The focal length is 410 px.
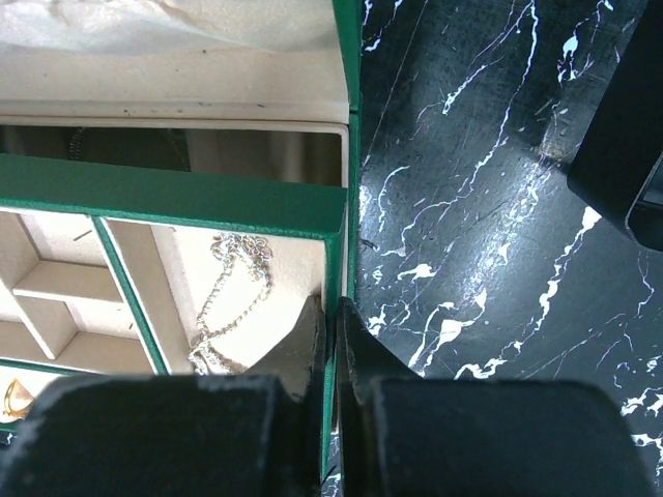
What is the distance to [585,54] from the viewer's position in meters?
0.181

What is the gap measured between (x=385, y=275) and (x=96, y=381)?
0.216 m

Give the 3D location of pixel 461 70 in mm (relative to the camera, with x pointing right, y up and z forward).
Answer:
(59, 85, 188)

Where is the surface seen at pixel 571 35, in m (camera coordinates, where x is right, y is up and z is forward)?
(0.104, 0.096, 0.178)

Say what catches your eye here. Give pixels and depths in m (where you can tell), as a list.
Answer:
- dark block [622, 136]: 0.151 m
- silvery chain necklace [230, 291]

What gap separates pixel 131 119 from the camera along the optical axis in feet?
0.496

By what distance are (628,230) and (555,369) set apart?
0.515ft

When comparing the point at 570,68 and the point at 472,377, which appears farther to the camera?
the point at 472,377

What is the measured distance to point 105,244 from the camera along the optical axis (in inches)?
4.90

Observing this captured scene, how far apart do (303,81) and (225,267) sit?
70 millimetres

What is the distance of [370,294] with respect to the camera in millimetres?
251

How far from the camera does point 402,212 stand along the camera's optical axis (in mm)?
223

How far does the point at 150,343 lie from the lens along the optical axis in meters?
0.154

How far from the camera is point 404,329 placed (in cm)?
26.2

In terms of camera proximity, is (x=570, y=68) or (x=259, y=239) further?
(x=570, y=68)

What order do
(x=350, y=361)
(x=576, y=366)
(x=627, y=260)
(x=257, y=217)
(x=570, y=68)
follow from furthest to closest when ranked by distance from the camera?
(x=576, y=366) > (x=627, y=260) > (x=570, y=68) > (x=257, y=217) > (x=350, y=361)

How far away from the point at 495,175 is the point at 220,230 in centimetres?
15.5

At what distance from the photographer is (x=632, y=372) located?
265mm
